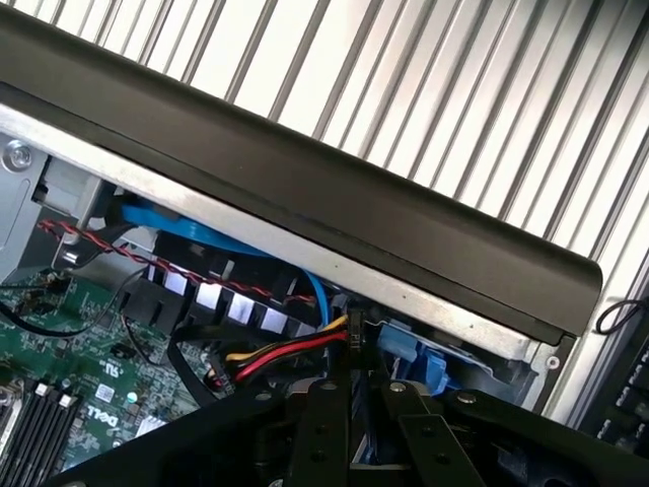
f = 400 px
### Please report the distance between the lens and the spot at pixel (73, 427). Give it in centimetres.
Around 31.8 cm.

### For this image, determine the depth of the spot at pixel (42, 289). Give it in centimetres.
It's roughly 31.2 cm from the lens.

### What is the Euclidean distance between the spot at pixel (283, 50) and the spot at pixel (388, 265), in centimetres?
Straight line: 25.0 cm.

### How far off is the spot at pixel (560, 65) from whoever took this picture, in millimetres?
Roughly 316 mm.

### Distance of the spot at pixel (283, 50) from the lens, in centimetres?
Depth: 32.8 cm.

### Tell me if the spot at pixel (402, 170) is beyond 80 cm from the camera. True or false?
false

